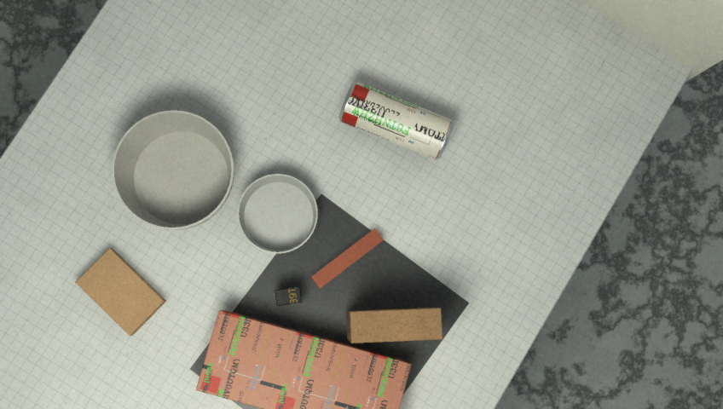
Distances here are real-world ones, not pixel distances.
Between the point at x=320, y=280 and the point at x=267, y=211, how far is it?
10.7 centimetres

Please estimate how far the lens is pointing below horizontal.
83°

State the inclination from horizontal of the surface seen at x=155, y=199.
0°

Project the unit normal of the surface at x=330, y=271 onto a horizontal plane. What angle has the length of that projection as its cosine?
90°

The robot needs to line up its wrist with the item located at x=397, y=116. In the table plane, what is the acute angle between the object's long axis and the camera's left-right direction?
22°

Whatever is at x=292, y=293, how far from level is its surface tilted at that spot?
0°

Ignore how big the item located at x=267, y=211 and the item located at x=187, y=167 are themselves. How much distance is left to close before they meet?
1.4 centimetres

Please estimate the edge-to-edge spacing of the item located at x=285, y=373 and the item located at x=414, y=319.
0.6 centimetres

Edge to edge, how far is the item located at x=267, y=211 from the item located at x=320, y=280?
3.8 centimetres

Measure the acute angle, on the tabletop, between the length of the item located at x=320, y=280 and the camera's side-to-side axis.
38°

